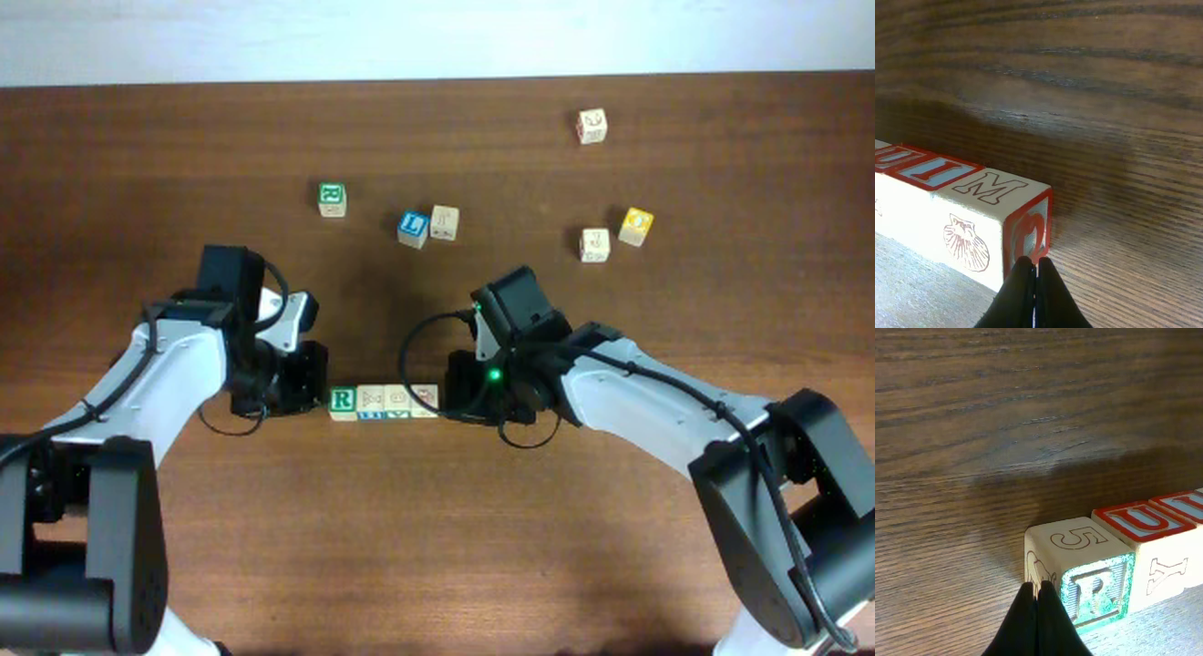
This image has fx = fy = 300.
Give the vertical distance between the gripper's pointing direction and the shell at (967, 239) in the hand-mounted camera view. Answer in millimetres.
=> up by 8mm
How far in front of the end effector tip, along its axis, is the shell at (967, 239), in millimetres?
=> 5mm
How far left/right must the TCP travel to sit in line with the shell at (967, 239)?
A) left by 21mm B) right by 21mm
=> A) left by 21mm
